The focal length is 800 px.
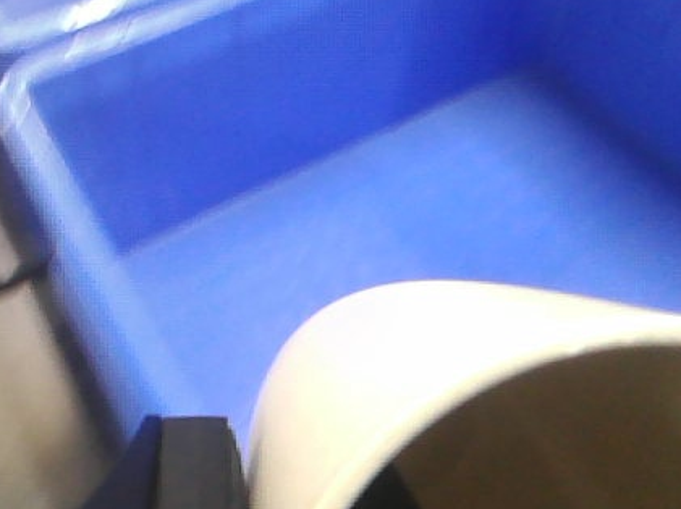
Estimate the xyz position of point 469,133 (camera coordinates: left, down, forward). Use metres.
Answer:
(-0.096, -0.091, 0.617)

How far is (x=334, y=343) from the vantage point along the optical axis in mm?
124

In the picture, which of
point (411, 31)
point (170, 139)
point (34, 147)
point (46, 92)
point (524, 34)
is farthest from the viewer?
point (524, 34)

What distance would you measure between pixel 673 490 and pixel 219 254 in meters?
0.425

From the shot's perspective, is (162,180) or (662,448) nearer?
(662,448)

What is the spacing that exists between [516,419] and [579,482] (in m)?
0.016

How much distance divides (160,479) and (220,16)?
15.23 inches

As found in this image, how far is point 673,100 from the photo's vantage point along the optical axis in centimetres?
57.1

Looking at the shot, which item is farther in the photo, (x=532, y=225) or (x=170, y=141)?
(x=532, y=225)

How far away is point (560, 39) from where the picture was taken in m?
0.629

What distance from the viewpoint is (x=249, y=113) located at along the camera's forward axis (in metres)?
0.512

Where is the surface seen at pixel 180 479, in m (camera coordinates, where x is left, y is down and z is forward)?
(0.020, 0.029, 0.100)

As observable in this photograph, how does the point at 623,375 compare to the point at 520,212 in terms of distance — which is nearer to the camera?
the point at 623,375

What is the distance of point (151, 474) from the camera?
10.0 cm

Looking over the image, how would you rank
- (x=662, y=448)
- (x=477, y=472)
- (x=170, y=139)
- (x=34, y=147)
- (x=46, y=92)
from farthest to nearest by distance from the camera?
(x=170, y=139) > (x=46, y=92) > (x=34, y=147) > (x=477, y=472) > (x=662, y=448)

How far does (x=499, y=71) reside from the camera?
0.649m

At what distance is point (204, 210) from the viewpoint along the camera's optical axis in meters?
0.545

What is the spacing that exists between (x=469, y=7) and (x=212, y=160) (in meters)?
0.213

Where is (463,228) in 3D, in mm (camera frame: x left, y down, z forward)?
(-83, -17, 558)

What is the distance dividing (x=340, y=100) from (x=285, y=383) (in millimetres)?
451

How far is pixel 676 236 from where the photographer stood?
22.01 inches

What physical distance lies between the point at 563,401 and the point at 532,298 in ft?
0.127

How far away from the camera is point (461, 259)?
0.542m
